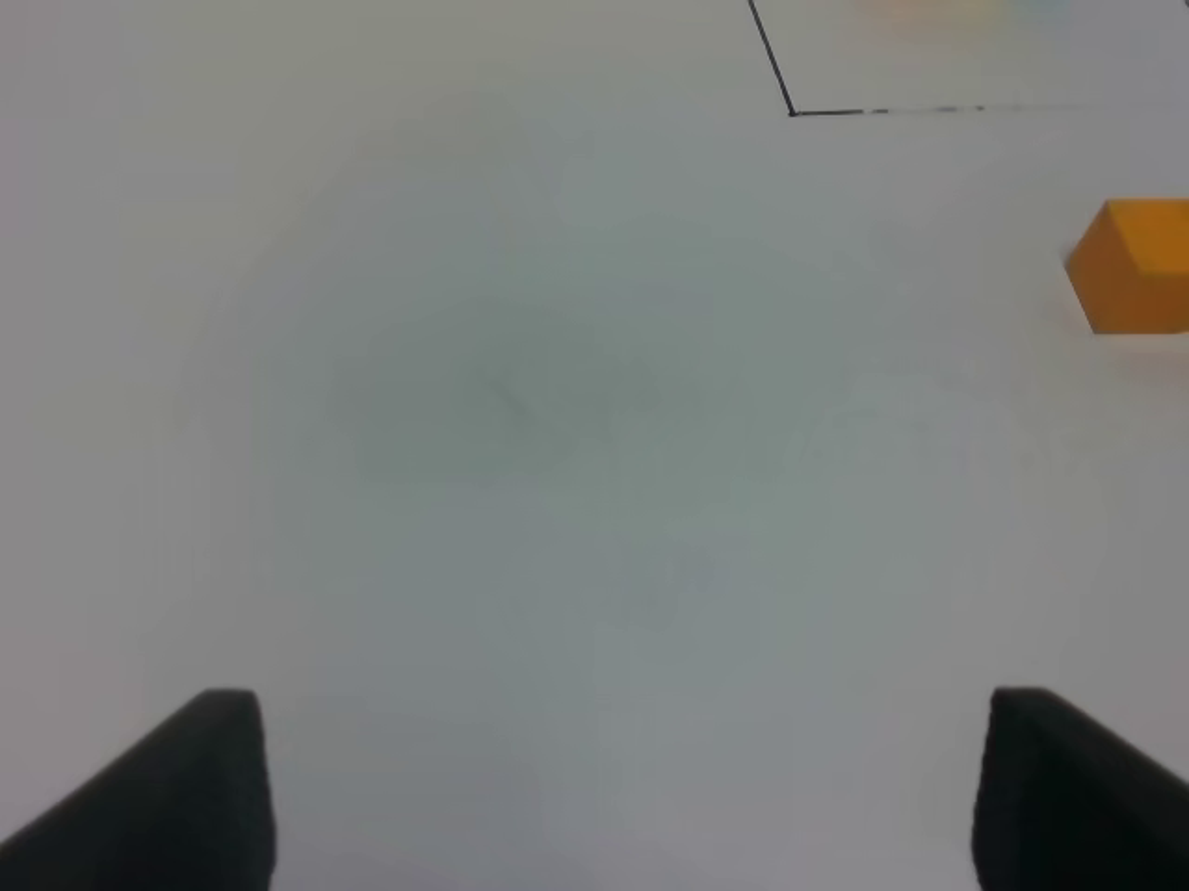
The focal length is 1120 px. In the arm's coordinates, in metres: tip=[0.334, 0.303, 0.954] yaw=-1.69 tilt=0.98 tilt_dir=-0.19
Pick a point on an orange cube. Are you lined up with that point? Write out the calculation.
Orange cube: at (1134, 271)
Where the gripper would land, going straight down: below the image
Offset right in the image ≈ 0.220 m
Offset up in the image ≈ 0.250 m
Image right, in the arm's axes = (cos(yaw), sin(yaw)) = (cos(-1.69), sin(-1.69)) = (-0.119, -0.993)
Image up, in the arm's axes = (-sin(yaw), cos(yaw)) = (0.993, -0.119)
Move = offset right * image right + offset up * image up = 0.220 * (-0.119, -0.993) + 0.250 * (0.993, -0.119) = (0.222, -0.248) m
Target = tip + move = (0.334, 0.303) + (0.222, -0.248) = (0.556, 0.055) m
Length of the move = sqrt(0.222^2 + (-0.248)^2) = 0.333 m
Lined up (within 0.02 m)? 0.333 >= 0.02, so no
